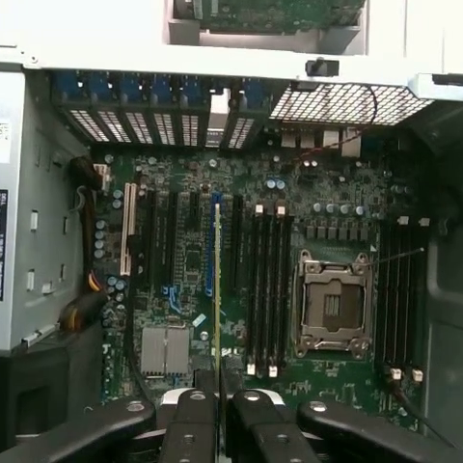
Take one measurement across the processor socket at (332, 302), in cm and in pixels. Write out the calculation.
Physical size ≈ 8.3 cm
Endpoints: (331, 349), (334, 263)
Size in pixels = √((334 − 331)² + (349 − 263)²) = 86 px
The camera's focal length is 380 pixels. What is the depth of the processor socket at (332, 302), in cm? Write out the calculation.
Distance = focal length × physical size ÷ size in pixels = 380 × 8.3 ÷ 86 = 36.7 cm
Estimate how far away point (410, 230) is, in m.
0.37
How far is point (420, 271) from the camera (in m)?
0.37
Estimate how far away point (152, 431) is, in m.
0.09
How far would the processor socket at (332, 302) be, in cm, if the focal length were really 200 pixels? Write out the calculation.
Distance = focal length × physical size ÷ size in pixels = 200 × 8.3 ÷ 86 = 19.3 cm
